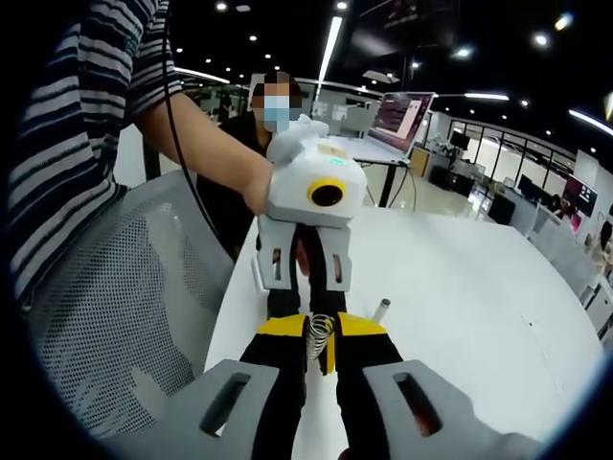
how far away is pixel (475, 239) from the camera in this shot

Close to 515 millimetres.

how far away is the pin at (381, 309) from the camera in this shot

Close to 211 millimetres.

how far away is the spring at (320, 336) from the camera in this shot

Close to 116 millimetres.

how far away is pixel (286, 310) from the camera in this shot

Close to 139 millimetres.

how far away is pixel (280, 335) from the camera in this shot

Close to 84 millimetres.

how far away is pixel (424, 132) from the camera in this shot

Close to 4881 millimetres.

